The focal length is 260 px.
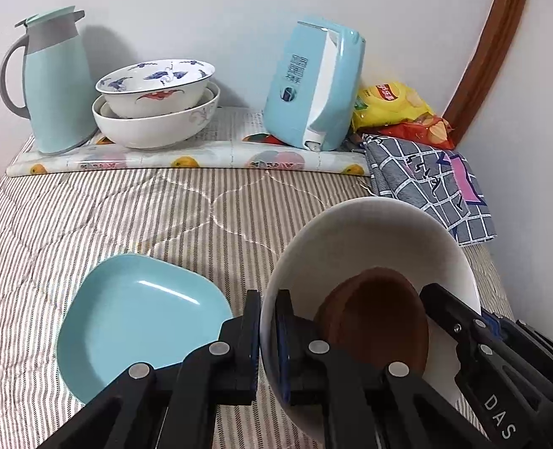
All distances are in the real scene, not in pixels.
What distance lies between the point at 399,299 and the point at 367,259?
0.101 ft

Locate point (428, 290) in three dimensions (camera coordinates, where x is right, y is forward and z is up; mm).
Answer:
(90, 130, -38)

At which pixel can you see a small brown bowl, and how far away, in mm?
(379, 318), 119 mm

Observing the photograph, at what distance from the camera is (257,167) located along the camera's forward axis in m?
0.349

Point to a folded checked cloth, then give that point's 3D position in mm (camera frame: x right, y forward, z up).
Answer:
[434,184], at (260, 366, 67)

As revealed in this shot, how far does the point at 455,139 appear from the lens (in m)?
0.552

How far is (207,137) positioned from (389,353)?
38.0cm

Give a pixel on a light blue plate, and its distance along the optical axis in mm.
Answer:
(140, 318), 196 mm

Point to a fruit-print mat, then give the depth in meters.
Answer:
[186, 158], 0.317 meters

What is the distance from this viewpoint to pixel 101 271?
0.191 m

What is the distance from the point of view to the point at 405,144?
363 mm

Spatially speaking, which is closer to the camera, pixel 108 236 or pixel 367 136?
pixel 108 236

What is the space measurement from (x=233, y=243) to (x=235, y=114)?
28.3cm

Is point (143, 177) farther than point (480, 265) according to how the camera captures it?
No

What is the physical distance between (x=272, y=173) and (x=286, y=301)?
0.921ft

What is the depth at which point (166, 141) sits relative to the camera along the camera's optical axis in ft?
0.997

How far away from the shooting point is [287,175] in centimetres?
36.3

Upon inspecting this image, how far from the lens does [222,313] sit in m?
0.195

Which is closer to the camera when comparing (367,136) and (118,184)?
(118,184)

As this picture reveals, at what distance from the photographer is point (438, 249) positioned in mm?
127

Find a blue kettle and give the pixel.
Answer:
(61, 93)

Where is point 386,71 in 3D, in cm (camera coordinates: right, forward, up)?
(23.8, 44.8, 32.8)
